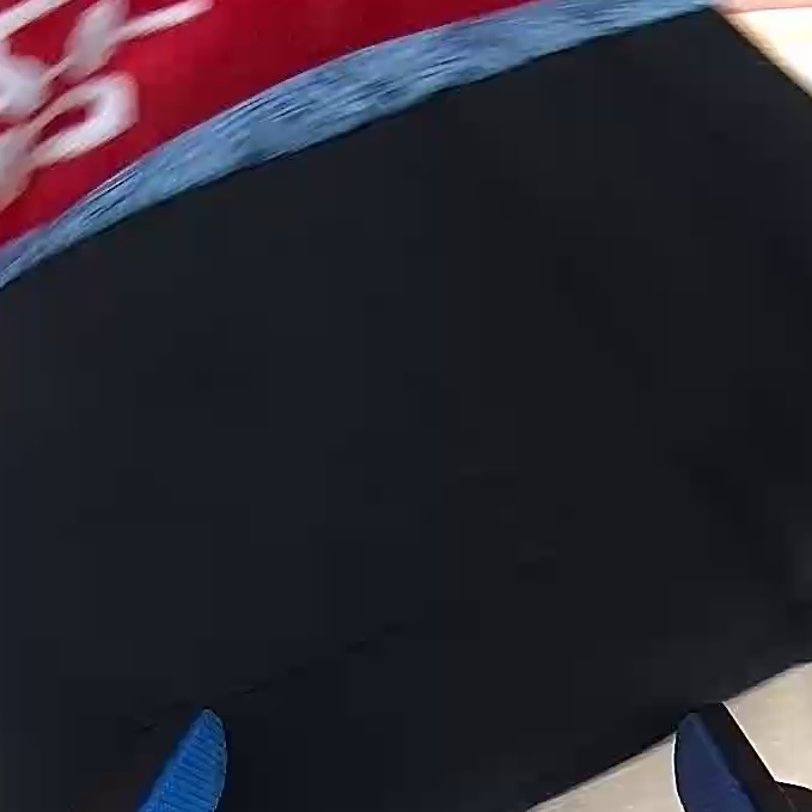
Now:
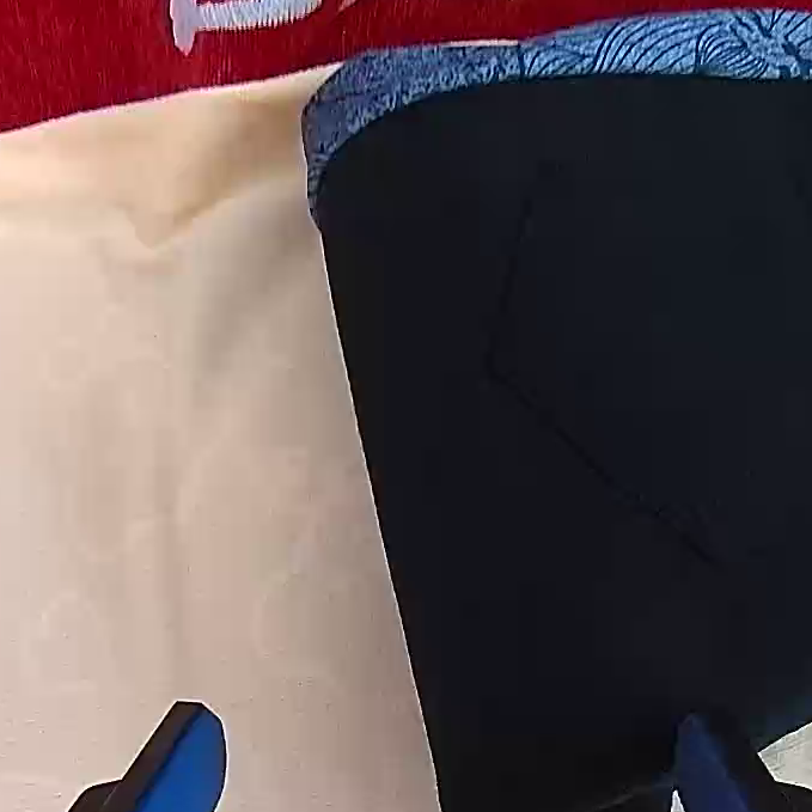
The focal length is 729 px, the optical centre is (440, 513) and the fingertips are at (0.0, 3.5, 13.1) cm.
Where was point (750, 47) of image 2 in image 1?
[321, 105]
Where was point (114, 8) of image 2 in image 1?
out of view
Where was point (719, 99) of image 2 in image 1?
[297, 177]
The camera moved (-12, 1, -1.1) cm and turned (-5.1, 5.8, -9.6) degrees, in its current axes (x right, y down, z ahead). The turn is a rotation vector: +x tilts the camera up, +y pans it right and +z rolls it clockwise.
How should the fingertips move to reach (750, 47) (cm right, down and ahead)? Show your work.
In image 1: (321, 105)
Lens distortion: too large to triangulate
Depth ≈ 16.8 cm
Right of the camera ≈ 9.1 cm
Down from the camera ≈ -13.7 cm
Offset = (right, down, depth) - fingertips = (9.1, -13.7, 16.8) - (0.0, 3.5, 13.1) = (9.1, -17.2, 3.7) cm
Would the fingertips close on that exact spot? no
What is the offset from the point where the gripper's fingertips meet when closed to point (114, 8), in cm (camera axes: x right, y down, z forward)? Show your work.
In image 1: out of view, so can't triangulate
Depth ≈ 17.9 cm
Right of the camera ≈ -10.7 cm
Down from the camera ≈ -16.6 cm
Offset = (right, down, depth) - fingertips = (-10.7, -16.6, 17.9) - (0.0, 3.5, 13.1) = (-10.7, -20.1, 4.8) cm
Would the fingertips close on that exact spot? no
